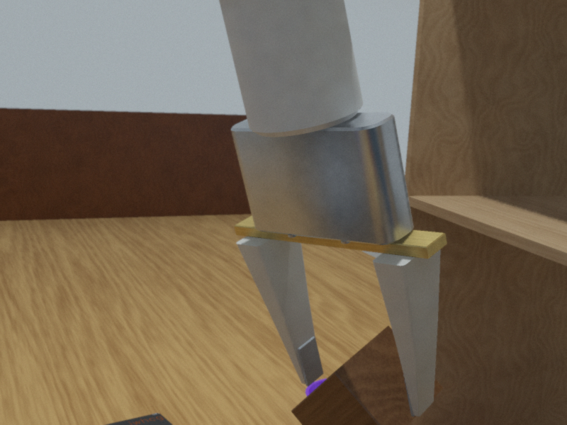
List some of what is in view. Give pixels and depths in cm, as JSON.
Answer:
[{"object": "block", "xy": [362, 389], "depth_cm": 39.3}]

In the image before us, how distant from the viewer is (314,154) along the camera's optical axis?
361 millimetres

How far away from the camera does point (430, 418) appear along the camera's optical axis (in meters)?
0.641

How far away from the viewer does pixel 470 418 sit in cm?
65.5

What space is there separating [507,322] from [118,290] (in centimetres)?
64.8

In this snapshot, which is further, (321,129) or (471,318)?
(471,318)

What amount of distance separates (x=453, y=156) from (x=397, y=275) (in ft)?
0.894

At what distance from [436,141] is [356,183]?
260mm

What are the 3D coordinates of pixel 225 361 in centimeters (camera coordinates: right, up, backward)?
(-6.5, -16.9, -88.9)

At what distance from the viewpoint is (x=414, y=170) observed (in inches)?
23.34

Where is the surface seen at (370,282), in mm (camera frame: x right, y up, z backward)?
(139, -112, -1261)

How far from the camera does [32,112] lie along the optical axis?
1.546m

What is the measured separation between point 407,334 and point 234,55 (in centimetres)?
15.1

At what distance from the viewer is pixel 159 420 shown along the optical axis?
73.3 cm

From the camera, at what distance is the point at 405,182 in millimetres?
357

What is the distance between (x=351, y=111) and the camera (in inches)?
13.88

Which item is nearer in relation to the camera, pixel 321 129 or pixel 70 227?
pixel 321 129

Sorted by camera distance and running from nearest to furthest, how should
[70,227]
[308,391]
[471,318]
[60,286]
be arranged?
[471,318] → [308,391] → [60,286] → [70,227]
